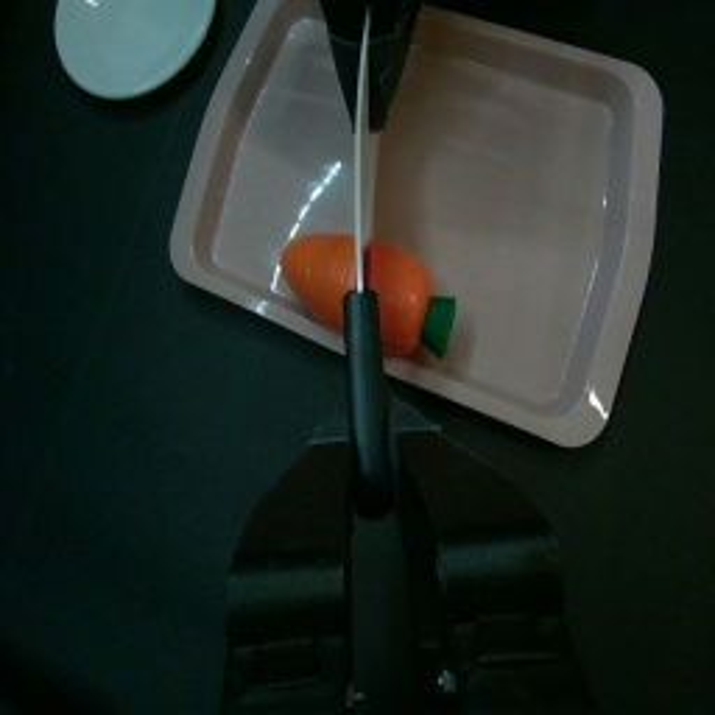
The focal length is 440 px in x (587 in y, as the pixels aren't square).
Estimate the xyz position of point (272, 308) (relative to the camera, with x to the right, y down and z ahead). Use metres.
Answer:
(-0.041, -0.019, 0.209)

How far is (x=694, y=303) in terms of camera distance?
0.198 metres

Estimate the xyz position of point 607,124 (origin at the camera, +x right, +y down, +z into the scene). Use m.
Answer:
(0.125, -0.089, 0.218)

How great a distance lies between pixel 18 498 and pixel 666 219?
33.0 centimetres

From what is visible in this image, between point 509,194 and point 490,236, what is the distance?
20 mm

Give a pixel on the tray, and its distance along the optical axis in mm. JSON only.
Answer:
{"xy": [532, 168], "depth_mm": 217}

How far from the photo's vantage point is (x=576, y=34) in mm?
231

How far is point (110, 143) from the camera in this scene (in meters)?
0.248

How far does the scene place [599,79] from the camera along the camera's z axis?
0.216 m

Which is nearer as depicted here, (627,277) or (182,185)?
(627,277)

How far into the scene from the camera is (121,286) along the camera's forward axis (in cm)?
22.9

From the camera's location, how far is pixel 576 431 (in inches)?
7.23

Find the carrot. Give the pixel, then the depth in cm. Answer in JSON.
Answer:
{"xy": [314, 269], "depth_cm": 19.2}

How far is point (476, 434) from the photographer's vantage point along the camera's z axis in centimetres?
19.7

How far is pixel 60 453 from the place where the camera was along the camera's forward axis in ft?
0.705

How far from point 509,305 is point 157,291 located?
0.580ft

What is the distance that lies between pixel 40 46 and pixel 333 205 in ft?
0.677

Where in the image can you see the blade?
[367,196]

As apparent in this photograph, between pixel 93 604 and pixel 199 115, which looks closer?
pixel 93 604
